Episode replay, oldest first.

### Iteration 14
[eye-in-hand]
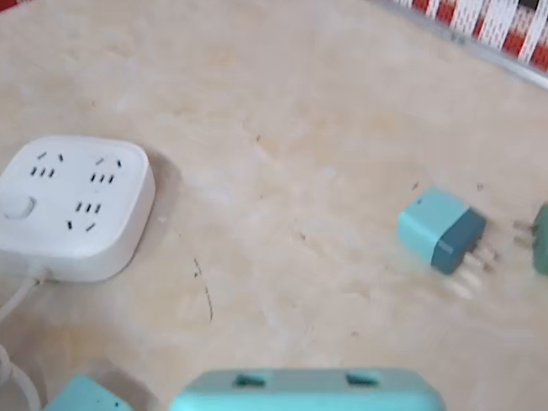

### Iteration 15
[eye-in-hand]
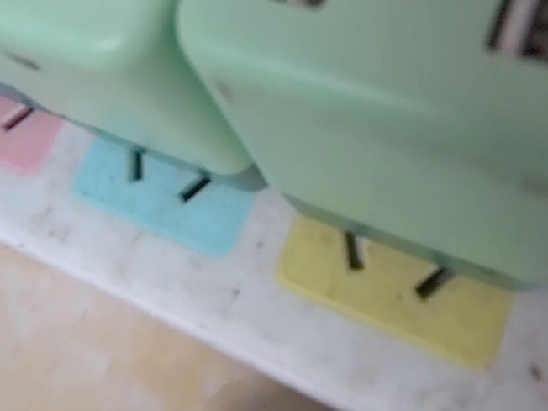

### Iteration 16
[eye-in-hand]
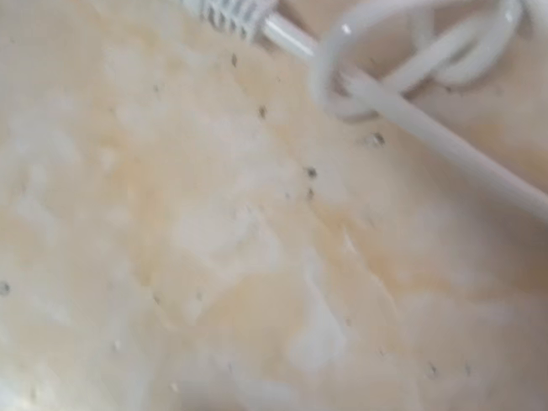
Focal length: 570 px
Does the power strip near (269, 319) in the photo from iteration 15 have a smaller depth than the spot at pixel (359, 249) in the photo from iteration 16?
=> Yes.
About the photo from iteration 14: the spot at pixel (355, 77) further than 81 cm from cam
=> No.
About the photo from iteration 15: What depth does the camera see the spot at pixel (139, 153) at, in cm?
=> 10.0 cm.
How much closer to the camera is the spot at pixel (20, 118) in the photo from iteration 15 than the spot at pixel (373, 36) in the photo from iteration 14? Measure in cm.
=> 42.8 cm.
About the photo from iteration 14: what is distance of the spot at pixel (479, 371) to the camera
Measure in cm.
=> 32.5 cm.
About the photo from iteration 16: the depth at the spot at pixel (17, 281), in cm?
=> 14.0 cm.
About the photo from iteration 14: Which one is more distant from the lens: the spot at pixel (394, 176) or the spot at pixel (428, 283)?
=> The spot at pixel (394, 176).
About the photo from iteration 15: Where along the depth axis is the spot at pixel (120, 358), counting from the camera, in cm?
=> 12.4 cm.
